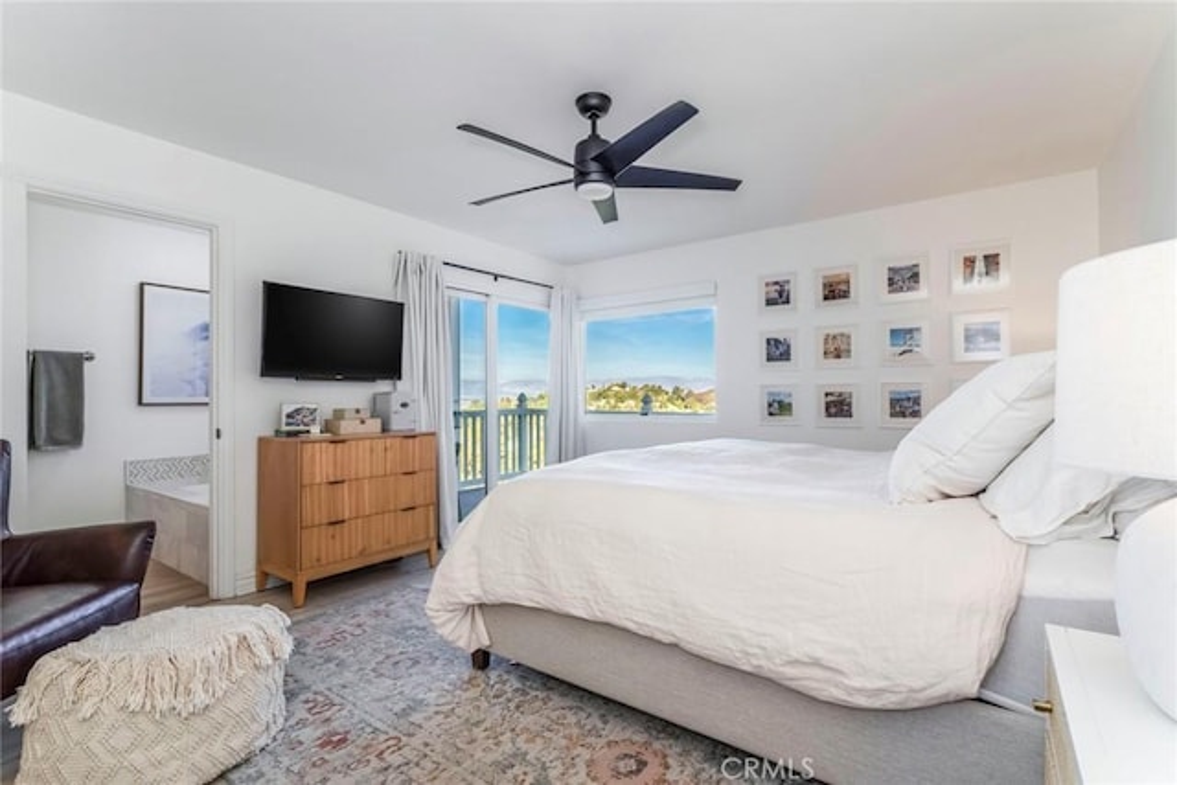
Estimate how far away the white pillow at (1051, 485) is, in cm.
128.9
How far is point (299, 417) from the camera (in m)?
3.355
